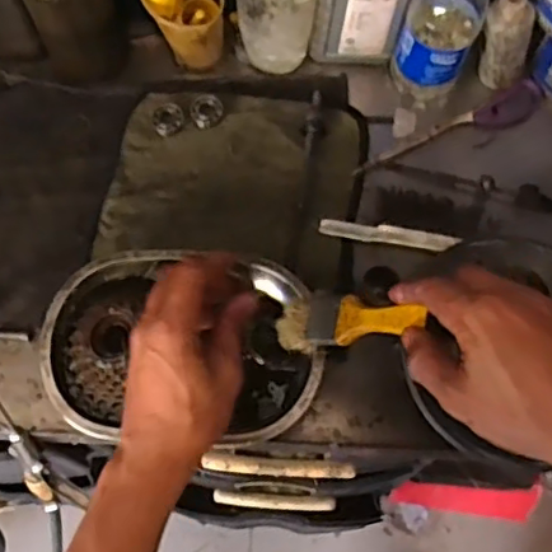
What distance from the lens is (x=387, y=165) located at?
2.235 ft

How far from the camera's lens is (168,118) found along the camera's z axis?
687mm

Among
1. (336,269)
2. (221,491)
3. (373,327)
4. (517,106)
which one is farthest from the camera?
(221,491)

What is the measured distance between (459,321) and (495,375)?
1.37 inches

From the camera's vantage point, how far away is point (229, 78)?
2.328ft

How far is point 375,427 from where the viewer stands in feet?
1.97

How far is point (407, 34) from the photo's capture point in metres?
0.65

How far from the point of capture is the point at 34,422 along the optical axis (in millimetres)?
590

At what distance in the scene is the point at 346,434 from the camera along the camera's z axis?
1.956 ft

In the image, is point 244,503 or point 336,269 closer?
point 336,269

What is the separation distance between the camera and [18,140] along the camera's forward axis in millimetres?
687

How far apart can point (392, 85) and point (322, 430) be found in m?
0.34

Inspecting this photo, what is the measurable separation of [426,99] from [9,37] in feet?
1.30

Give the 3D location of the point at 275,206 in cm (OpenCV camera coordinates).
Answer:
(-0.1, -6.2, 66.5)

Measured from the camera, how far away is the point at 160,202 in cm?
66.4

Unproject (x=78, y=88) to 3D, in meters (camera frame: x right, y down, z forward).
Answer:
(-0.189, -0.180, 0.696)

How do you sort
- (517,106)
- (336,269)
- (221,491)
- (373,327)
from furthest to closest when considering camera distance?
1. (221,491)
2. (517,106)
3. (336,269)
4. (373,327)

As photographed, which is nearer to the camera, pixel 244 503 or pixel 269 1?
pixel 269 1

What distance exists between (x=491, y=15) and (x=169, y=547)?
1059mm

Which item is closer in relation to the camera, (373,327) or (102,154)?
(373,327)

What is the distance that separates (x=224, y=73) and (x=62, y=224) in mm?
216

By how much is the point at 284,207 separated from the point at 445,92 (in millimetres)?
199

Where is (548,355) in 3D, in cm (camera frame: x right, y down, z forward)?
(13.8, 4.0, 38.5)
